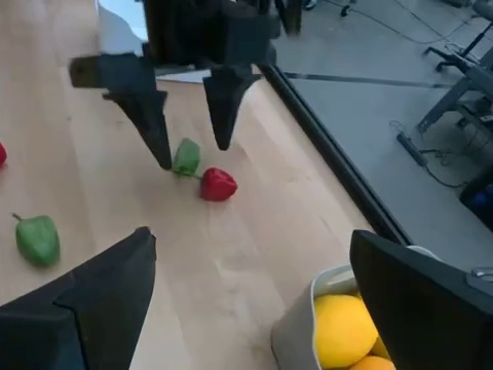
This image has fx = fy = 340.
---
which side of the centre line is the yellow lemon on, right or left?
right
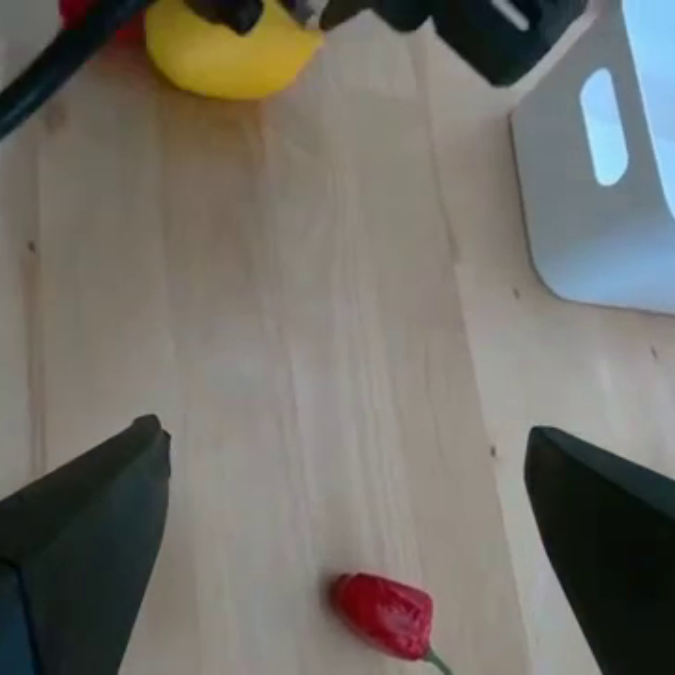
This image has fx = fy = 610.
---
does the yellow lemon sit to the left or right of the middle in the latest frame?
left
